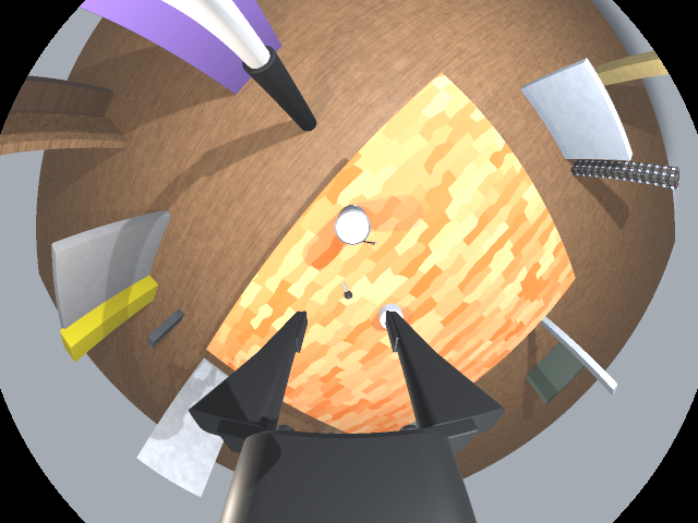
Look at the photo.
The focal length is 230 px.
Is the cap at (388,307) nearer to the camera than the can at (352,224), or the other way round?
the can

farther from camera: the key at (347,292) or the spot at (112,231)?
the spot at (112,231)

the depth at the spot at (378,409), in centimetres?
74.2 centimetres

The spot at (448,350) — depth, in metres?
0.648 metres

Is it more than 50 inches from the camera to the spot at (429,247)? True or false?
false

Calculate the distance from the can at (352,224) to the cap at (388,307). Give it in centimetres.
26.6 centimetres

